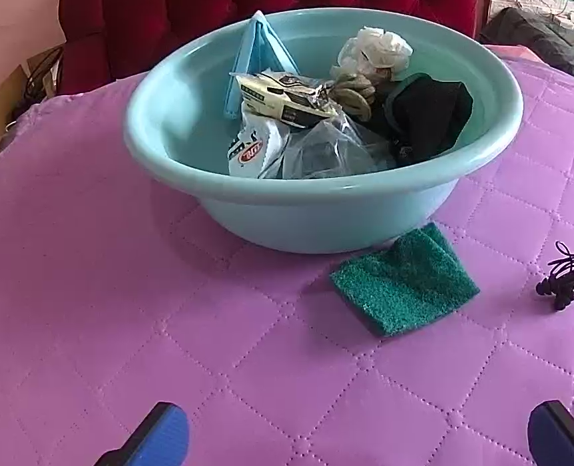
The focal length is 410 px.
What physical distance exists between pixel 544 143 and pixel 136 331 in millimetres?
380

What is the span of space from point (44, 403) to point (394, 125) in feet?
1.043

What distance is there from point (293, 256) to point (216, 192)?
103 mm

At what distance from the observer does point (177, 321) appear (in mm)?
255

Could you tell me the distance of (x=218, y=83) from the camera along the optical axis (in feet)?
1.129

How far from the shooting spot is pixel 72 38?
1026 mm

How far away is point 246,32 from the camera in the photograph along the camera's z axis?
0.302m

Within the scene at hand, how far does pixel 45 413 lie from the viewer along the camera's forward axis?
0.716 ft

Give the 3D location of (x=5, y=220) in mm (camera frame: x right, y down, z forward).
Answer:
(-287, -23, 345)

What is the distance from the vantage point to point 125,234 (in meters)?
0.312

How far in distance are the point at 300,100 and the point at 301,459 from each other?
214 millimetres

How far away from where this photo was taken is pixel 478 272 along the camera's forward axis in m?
0.249

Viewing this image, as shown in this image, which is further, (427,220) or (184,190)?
(427,220)

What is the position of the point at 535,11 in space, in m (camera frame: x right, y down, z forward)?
(0.839, -0.849, 1.130)

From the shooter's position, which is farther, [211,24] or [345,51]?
[211,24]

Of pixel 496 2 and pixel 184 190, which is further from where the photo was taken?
pixel 496 2

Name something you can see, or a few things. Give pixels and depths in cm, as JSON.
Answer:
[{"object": "cloth", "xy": [406, 281], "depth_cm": 24.5}, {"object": "bowl", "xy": [323, 221], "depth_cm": 22.1}]

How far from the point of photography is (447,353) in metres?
0.215
